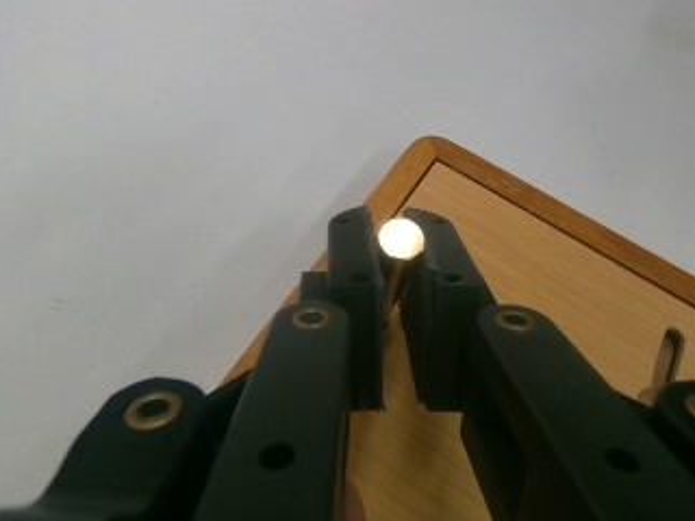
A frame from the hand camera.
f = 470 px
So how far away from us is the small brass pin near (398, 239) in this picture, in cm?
Approximately 9.2 centimeters.

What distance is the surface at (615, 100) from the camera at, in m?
It's roughly 0.193 meters from the lens.

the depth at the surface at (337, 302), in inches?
Looks like 3.2 inches.

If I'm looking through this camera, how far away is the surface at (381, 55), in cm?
Depth: 18.9 centimeters.

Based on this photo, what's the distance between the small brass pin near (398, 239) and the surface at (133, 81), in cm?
roughly 12.9 centimeters

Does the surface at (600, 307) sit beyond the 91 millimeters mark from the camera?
Yes.

